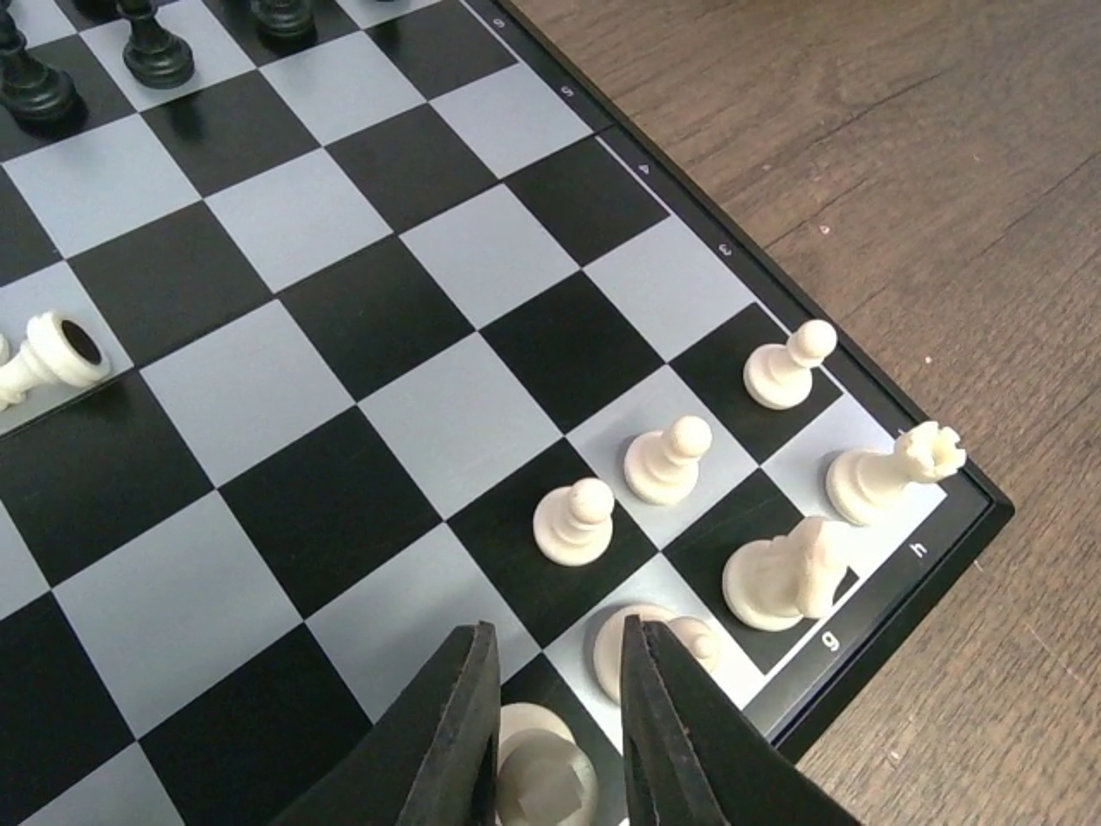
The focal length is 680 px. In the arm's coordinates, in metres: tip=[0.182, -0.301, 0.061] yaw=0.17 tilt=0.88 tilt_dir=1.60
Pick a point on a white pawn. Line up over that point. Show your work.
White pawn: at (778, 377)
Going straight down, the gripper lands at: (532, 681)
Error right in the image ≈ 0.054 m
Error up in the image ≈ 0.063 m
Image right, in the arm's axes = (cos(yaw), sin(yaw)) = (cos(0.17), sin(0.17)) = (0.986, 0.169)
Image up, in the arm's axes = (-sin(yaw), cos(yaw)) = (-0.169, 0.986)
Move = error right × image right + error up × image up = 0.054 × (0.986, 0.169) + 0.063 × (-0.169, 0.986) = (0.043, 0.071) m
Target = tip + move = (0.182, -0.301) + (0.043, 0.071) = (0.225, -0.230) m
Length of the move = √(0.043² + 0.071²) = 0.083 m
Lined up already (within 0.02 m)? 0.083 ≥ 0.02, so no
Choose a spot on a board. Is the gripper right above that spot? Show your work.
Board: at (391, 283)
Going straight down, the gripper lands at: (532, 681)
Error right in the image ≈ -0.033 m
Error up in the image ≈ 0.086 m
Image right, in the arm's axes = (cos(yaw), sin(yaw)) = (cos(0.17), sin(0.17)) = (0.986, 0.169)
Image up, in the arm's axes = (-sin(yaw), cos(yaw)) = (-0.169, 0.986)
Move = error right × image right + error up × image up = -0.033 × (0.986, 0.169) + 0.086 × (-0.169, 0.986) = (-0.047, 0.079) m
Target = tip + move = (0.182, -0.301) + (-0.047, 0.079) = (0.135, -0.222) m
Length of the move = √((-0.047)² + 0.079²) = 0.092 m
Lined up (within 0.02 m)? 0.092 ≥ 0.02, so no
